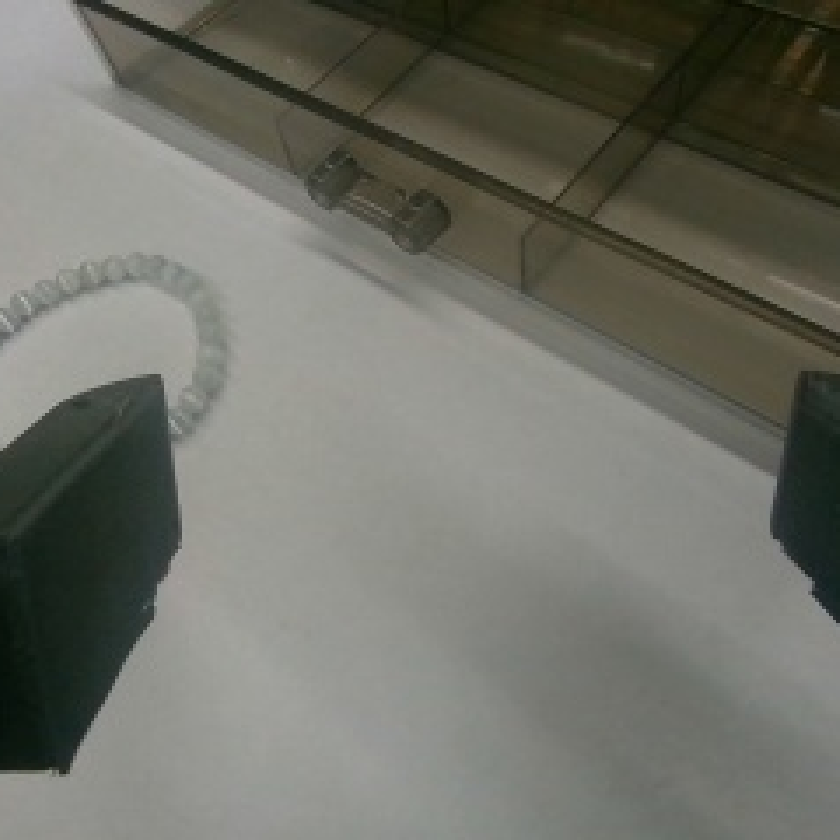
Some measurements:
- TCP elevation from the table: 34mm.
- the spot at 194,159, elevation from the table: 0mm.
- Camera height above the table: 134mm.
